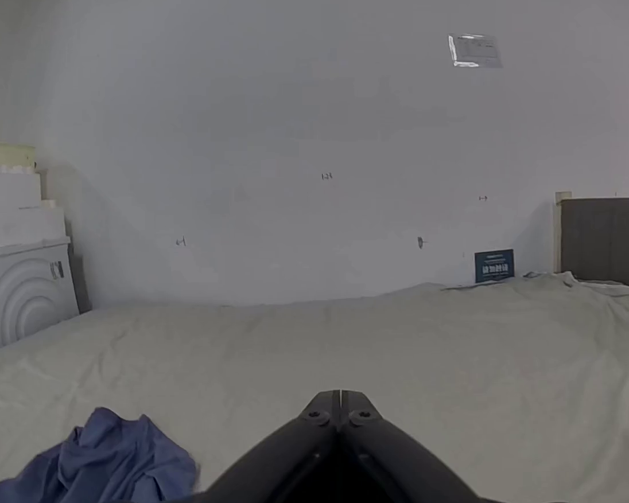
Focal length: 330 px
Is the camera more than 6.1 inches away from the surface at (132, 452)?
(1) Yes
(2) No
1
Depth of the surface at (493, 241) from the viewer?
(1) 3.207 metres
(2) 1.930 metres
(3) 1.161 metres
3
